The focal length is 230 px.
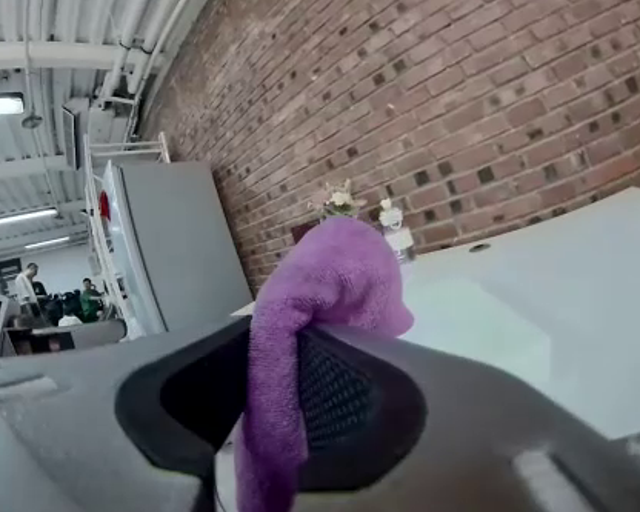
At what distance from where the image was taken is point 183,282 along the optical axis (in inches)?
38.71

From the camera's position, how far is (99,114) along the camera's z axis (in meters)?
1.30

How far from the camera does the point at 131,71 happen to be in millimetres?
1109

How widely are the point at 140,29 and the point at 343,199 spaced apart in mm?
1787

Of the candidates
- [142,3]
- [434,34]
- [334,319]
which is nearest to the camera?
[334,319]

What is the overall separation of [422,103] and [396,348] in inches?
30.12

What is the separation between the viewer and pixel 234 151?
109.7cm

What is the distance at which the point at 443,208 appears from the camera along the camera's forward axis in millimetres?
688

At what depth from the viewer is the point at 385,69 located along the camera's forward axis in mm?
601

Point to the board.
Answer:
[493,331]

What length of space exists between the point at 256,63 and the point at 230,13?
45.7cm

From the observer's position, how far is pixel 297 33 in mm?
673

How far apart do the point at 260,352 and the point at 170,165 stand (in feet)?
4.07

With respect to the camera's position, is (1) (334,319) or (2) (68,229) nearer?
(1) (334,319)

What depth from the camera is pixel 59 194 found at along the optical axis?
2.30 metres

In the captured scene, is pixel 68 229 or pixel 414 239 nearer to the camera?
pixel 414 239

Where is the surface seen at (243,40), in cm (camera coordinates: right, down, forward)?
(-34.7, -107.3, 80.7)

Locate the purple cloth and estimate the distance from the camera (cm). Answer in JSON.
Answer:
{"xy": [277, 379], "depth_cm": 9.7}

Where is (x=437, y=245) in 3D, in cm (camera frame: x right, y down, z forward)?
(37.9, -2.4, 73.7)
